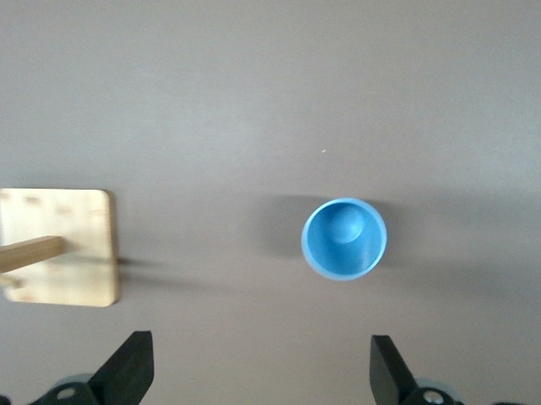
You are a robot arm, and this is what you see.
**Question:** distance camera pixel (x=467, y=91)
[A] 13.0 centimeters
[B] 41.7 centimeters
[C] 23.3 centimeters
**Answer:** B

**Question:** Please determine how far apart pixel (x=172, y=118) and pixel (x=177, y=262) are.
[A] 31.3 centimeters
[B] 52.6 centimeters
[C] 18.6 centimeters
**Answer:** C

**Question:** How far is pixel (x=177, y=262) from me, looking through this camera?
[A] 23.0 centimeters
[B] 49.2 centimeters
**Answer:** B

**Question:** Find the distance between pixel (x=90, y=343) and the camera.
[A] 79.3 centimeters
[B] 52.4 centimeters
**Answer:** B

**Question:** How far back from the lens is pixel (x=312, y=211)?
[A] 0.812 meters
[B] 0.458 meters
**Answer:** B

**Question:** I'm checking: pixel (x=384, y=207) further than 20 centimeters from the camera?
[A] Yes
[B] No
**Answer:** A

